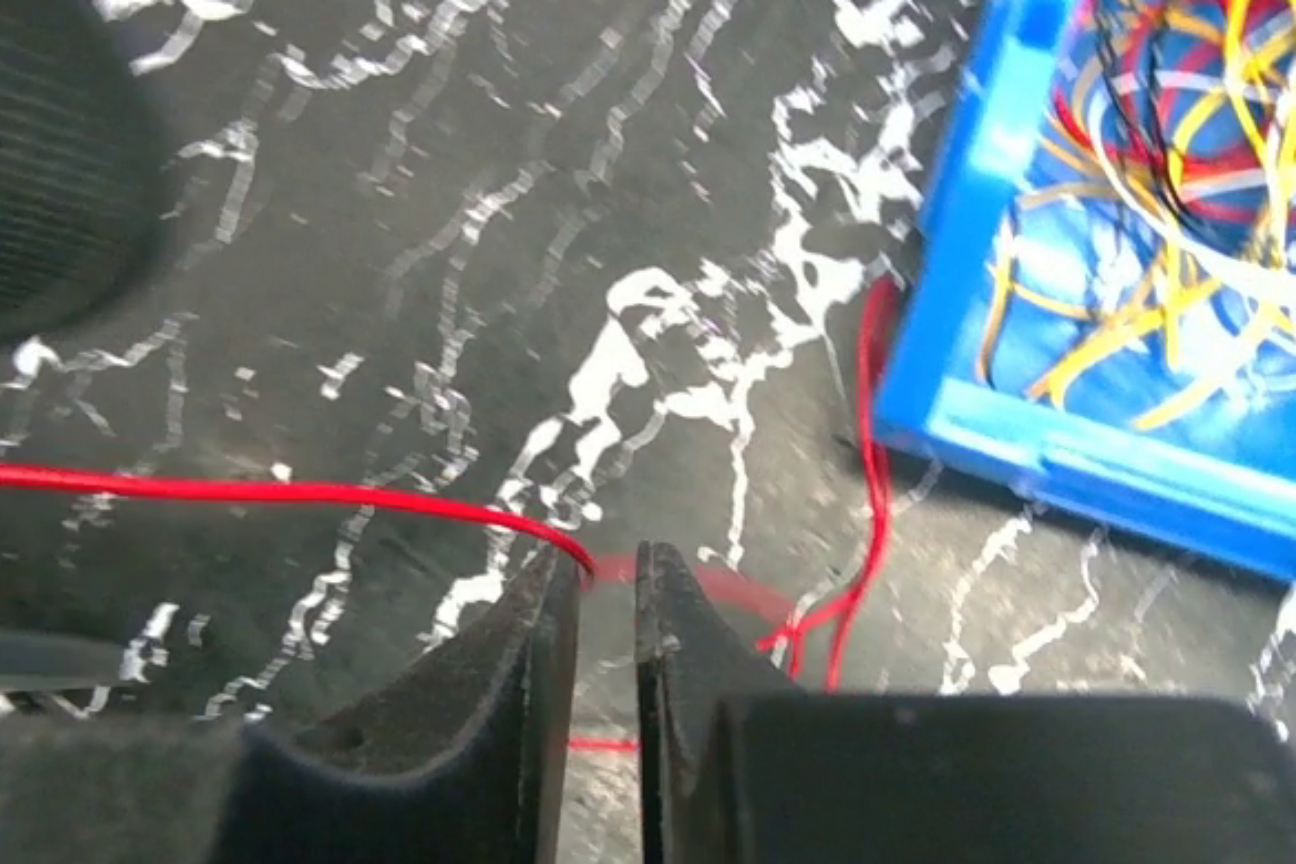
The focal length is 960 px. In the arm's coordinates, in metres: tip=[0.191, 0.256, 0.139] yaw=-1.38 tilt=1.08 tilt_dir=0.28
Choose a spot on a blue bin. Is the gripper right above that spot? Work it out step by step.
Blue bin: pixel (1153, 486)
Spot straight below the gripper: (692, 599)
Error right in the image ≈ 0.109 m
Error up in the image ≈ 0.021 m
Image right, in the arm's axes = (cos(yaw), sin(yaw)) = (cos(-1.38), sin(-1.38)) = (0.190, -0.982)
Image up, in the arm's axes = (-sin(yaw), cos(yaw)) = (0.982, 0.190)
Move = error right × image right + error up × image up = 0.109 × (0.190, -0.982) + 0.021 × (0.982, 0.190) = (0.041, -0.103) m
New position = tip + move = (0.191, 0.256) + (0.041, -0.103) = (0.232, 0.153) m
Length of the move = √(0.041² + (-0.103)²) = 0.111 m
Lined up (within 0.02 m)? 0.111 ≥ 0.02, so no
